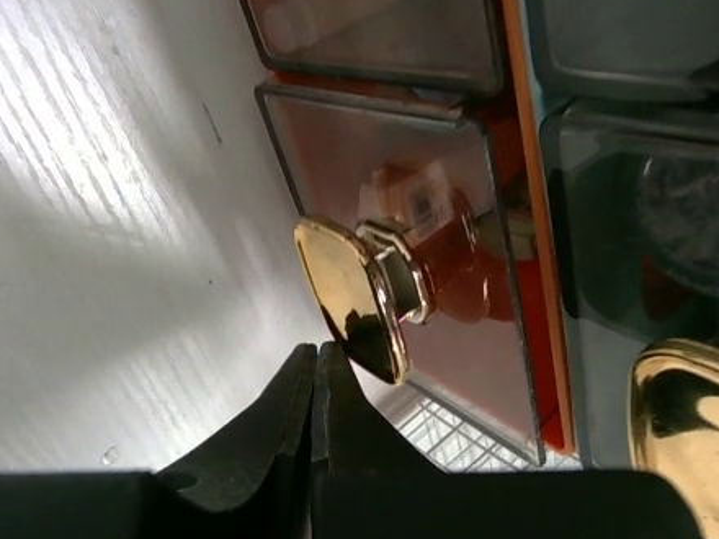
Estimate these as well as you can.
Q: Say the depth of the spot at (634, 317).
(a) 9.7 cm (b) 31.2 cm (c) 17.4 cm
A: a
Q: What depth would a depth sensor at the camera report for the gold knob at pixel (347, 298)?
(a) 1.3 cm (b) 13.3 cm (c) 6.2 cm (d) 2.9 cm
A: b
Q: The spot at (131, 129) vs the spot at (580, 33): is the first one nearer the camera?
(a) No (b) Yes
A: a
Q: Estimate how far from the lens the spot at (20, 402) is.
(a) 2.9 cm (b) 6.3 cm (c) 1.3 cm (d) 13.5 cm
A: d
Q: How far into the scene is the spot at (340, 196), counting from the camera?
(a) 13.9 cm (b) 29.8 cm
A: a
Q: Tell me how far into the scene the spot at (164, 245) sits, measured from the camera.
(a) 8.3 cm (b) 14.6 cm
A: b
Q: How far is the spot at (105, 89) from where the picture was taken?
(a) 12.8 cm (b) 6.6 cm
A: a
